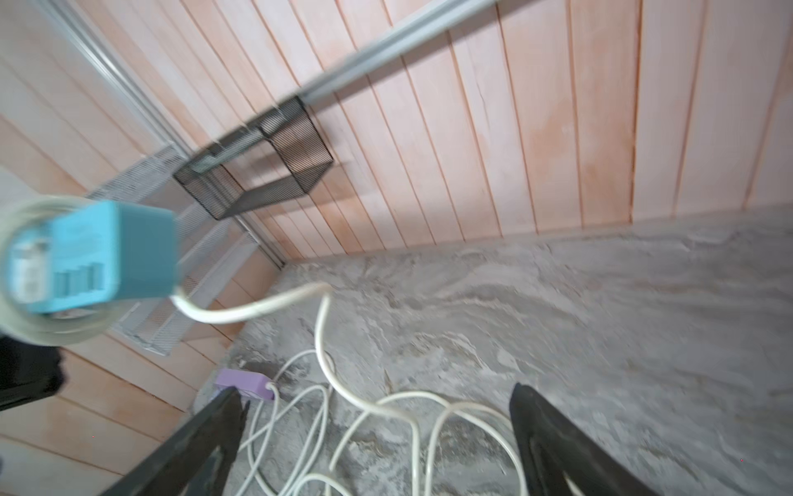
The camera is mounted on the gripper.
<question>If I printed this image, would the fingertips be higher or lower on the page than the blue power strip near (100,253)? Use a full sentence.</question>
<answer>In the image, the fingertips appear lower than the blue power strip near (100,253).</answer>
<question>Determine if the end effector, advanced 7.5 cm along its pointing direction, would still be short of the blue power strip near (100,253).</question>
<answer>Nope</answer>
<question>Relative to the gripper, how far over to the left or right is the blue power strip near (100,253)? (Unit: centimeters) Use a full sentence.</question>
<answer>The lateral move that lines the hand up with the blue power strip near (100,253) is 14.0 cm to the left.</answer>
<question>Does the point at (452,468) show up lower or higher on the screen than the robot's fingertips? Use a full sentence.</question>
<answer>In the image, the point at (452,468) appears lower than the robot's fingertips.</answer>
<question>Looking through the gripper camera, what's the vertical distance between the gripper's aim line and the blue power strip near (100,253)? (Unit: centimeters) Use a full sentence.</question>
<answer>In the wrist camera image, the vertical offset of the blue power strip near (100,253) from the gripper's pointing line is 2.3 cm up.</answer>
